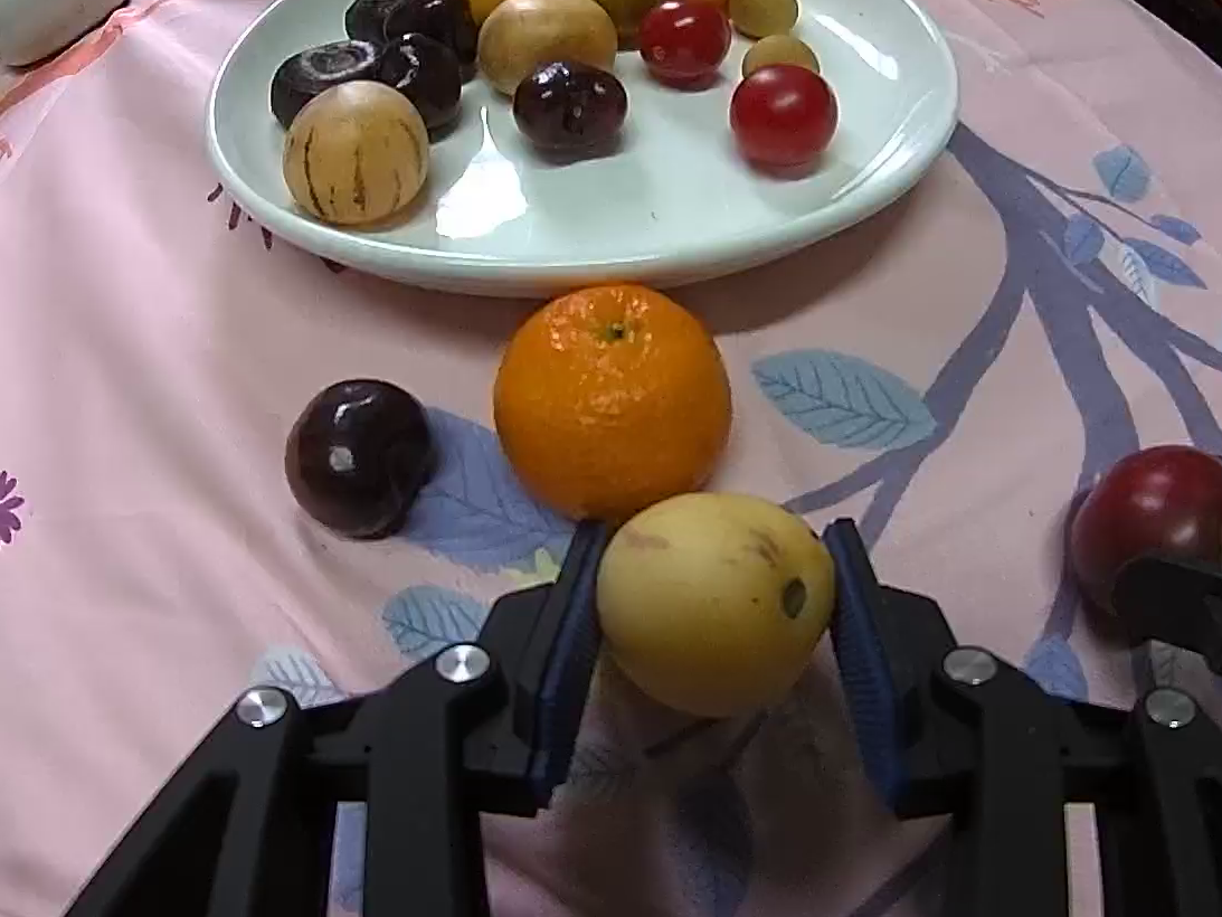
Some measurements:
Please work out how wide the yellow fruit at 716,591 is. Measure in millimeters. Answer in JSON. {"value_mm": 36}
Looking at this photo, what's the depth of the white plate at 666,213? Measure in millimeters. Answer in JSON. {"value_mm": 188}
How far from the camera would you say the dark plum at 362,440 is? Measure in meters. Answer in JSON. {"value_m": 0.119}
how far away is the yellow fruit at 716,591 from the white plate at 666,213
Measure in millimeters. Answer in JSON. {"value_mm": 121}
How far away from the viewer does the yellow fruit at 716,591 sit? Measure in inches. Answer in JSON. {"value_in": 3.6}
